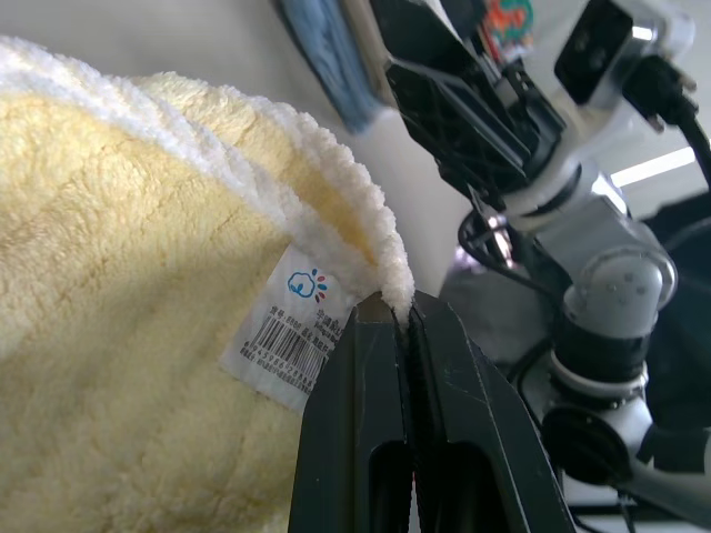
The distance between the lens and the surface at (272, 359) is 4.0 inches.
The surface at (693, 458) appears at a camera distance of 11.3 inches.
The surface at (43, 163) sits 3.5 inches from the camera.
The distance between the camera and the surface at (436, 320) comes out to 3.1 inches.
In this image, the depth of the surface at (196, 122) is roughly 4.4 inches.
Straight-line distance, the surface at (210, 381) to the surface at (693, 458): 13.2 inches.
